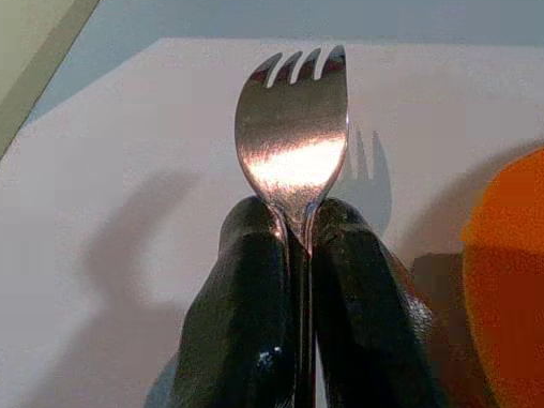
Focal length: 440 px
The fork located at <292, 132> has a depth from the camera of 105 millimetres.
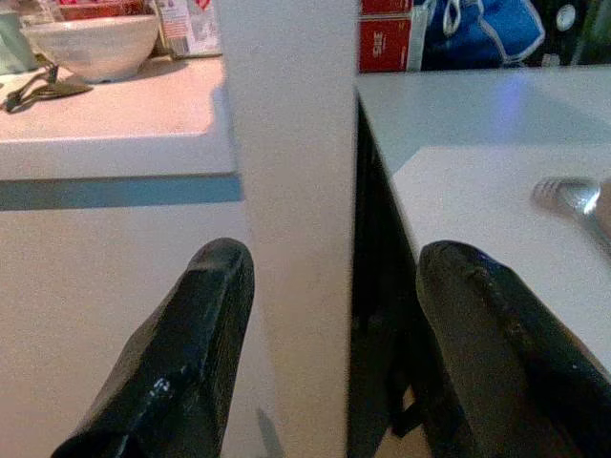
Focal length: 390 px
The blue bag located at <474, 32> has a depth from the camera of 766 millimetres.
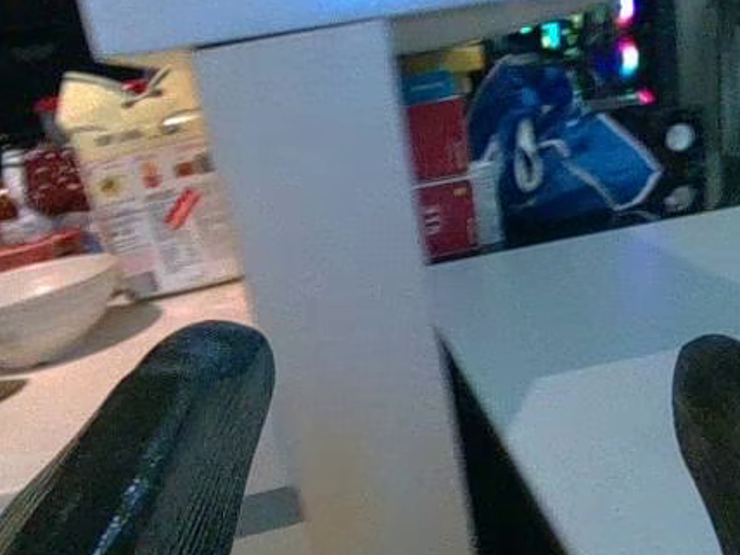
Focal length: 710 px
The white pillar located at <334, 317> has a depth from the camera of 352 millimetres.
